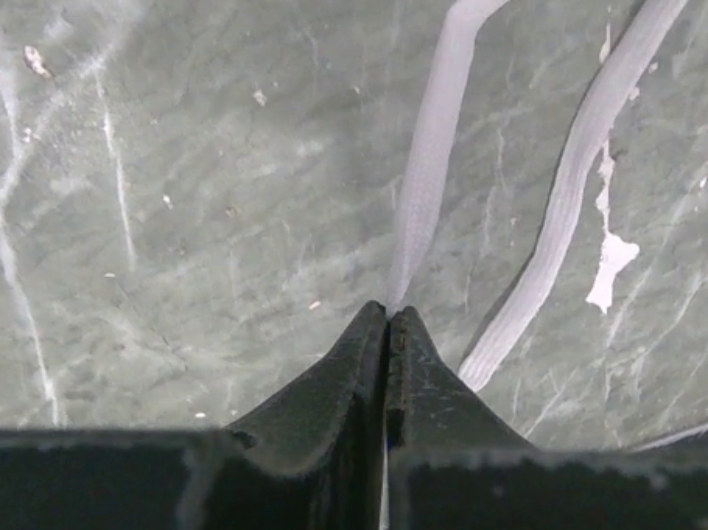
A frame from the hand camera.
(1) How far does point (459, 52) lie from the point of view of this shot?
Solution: 167 mm
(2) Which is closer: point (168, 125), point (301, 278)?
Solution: Point (168, 125)
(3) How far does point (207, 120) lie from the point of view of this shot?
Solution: 169 mm
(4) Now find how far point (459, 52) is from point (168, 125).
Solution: 75 mm
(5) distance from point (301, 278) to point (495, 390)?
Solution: 103 mm
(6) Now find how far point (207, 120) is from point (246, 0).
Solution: 32 mm
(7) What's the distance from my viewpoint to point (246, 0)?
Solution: 151 mm
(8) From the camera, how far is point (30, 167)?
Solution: 169 mm
